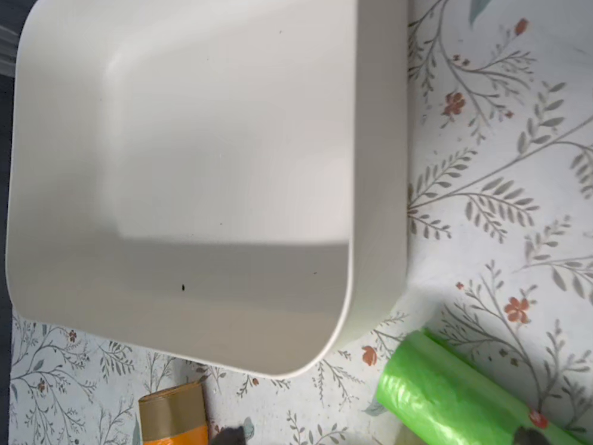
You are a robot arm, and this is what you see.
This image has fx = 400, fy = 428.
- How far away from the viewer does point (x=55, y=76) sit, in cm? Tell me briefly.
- Its depth is about 42.0 cm.
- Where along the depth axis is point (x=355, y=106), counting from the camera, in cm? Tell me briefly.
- Point (x=355, y=106) sits about 16.9 cm away.
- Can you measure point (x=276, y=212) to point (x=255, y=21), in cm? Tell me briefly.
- approx 13.9 cm
